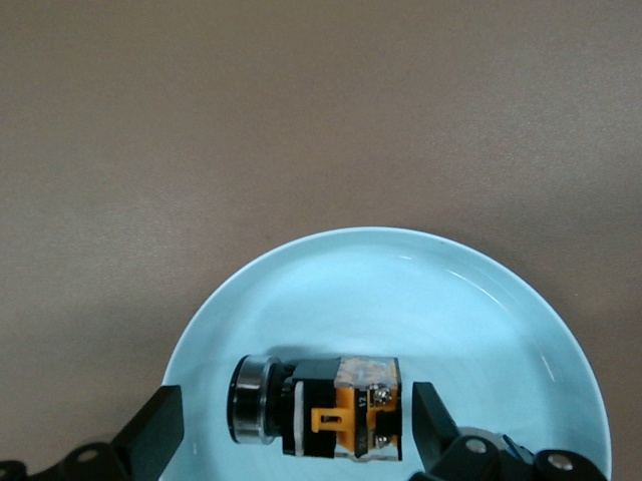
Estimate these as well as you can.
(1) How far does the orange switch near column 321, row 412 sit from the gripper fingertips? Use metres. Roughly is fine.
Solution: 0.02 metres away.
